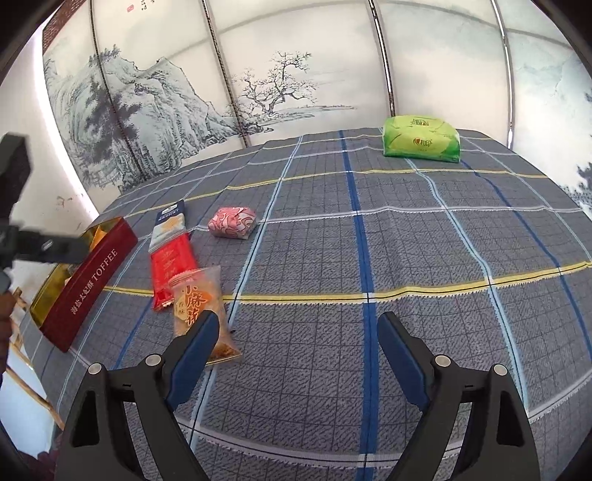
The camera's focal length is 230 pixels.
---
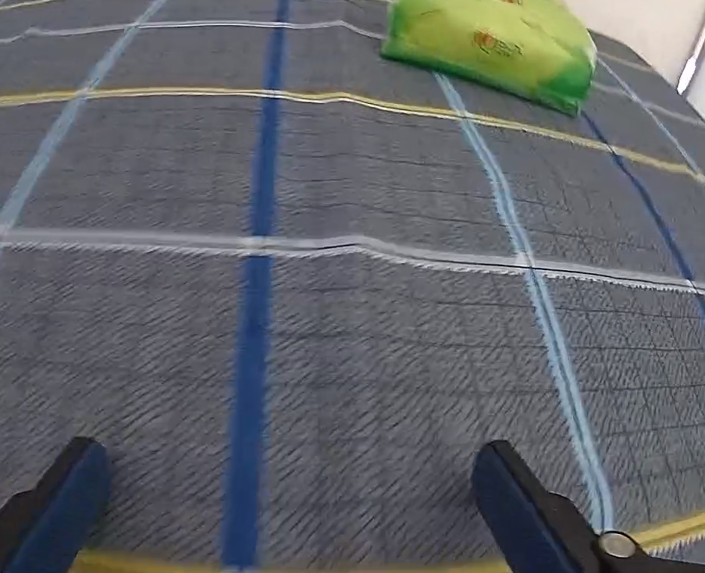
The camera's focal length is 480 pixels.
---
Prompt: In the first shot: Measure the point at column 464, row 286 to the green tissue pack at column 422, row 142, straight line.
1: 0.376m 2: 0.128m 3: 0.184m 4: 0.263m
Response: 4

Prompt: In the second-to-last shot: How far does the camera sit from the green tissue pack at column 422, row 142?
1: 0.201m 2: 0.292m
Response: 2

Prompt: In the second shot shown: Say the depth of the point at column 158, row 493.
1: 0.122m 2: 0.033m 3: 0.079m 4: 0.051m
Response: 1

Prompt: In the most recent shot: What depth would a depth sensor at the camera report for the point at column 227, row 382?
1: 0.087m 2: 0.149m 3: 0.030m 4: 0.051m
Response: 2

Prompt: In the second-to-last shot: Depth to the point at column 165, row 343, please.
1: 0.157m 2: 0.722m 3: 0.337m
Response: 1

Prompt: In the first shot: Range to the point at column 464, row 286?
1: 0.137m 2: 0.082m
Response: 1

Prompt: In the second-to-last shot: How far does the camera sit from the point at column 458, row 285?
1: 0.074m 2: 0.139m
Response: 2

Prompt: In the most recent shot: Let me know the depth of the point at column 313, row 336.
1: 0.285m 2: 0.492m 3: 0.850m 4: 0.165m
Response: 4

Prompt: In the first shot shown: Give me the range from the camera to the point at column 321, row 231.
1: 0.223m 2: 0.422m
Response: 1

